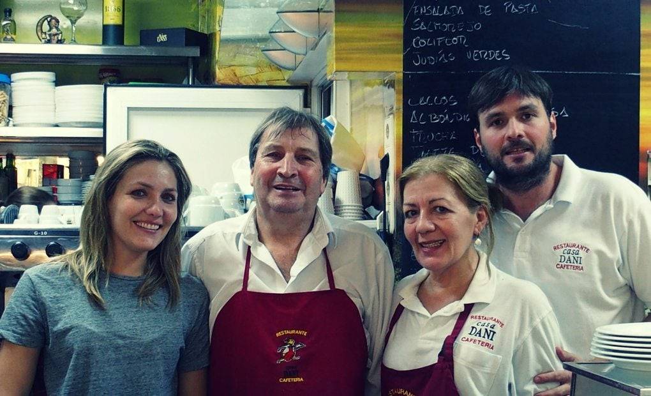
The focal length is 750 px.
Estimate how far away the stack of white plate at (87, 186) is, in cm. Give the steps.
Endpoints: (93, 174), (82, 202)
Actual span ≈ 15.4 cm
Apparent span = √((93 − 82)² + (202 − 174)²) = 30 px
Depth = focal length × actual span / apparent span = 750 × 15.4 / 30 = 385.0 cm
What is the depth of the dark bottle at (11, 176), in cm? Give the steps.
Endpoints: (8, 152), (12, 192)
Actual span ≈ 23.8 cm
Apparent span = √((12 − 8)² + (192 − 152)²) = 40 px
Depth = focal length × actual span / apparent span = 750 × 23.8 / 40 = 446.2 cm
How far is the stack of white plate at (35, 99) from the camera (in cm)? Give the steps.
Endpoints: (32, 71), (32, 126)
Actual span ≈ 29.4 cm
Apparent span = 126 − 71 = 55 px
Depth = focal length × actual span / apparent span = 750 × 29.4 / 55 = 400.9 cm
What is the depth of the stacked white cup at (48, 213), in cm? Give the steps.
Endpoints: (38, 221), (61, 221)
Actual span ≈ 10.6 cm
Apparent span = 61 − 38 = 23 px
Depth = focal length × actual span / apparent span = 750 × 10.6 / 23 = 345.7 cm
